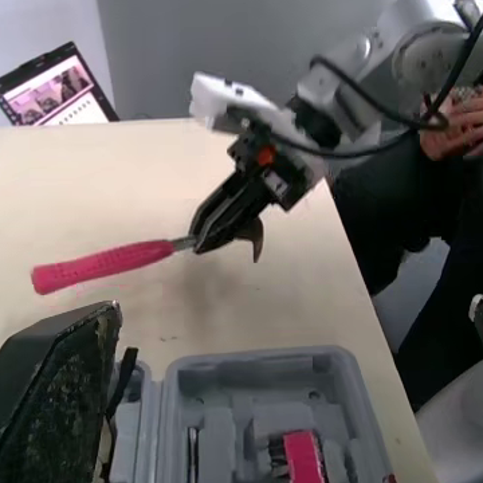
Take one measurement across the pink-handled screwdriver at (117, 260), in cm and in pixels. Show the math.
Physical size ≈ 12.2 cm
Endpoints: (32, 282), (194, 242)
Size in the image = √((194 − 32)² + (282 − 242)²) = 167 px
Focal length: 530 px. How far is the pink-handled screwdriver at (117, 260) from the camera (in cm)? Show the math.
Distance from the camera = focal length × physical size / size in the image = 530 × 12.2 / 167 = 38.7 cm
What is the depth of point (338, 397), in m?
0.30
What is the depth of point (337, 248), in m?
0.45
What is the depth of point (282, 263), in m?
0.43
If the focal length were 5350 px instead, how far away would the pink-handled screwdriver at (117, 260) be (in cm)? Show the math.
Distance from the camera = focal length × physical size / size in the image = 5350 × 12.2 / 167 = 390.8 cm
